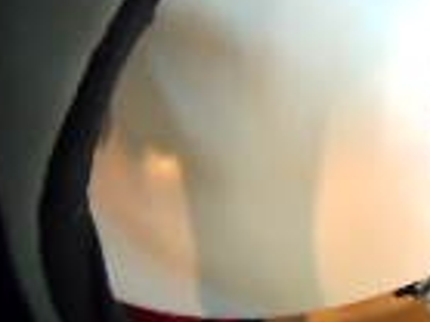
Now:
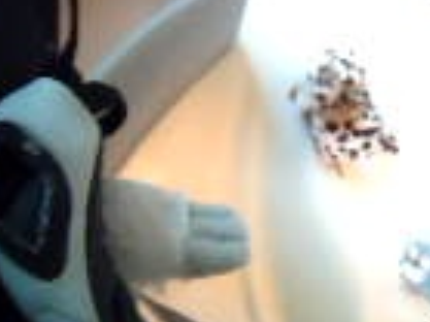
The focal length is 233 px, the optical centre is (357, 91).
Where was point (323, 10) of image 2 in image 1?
out of view
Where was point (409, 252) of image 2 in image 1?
out of view
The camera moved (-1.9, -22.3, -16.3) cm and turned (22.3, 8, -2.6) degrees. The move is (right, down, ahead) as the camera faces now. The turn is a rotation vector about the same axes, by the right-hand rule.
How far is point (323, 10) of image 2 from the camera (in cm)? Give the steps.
Same point in image 1: out of view, so can't triangulate
Depth by eye ≈ 35.0 cm
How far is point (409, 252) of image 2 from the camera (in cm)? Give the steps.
Same point in image 1: out of view, so can't triangulate
Depth by eye ≈ 34.5 cm
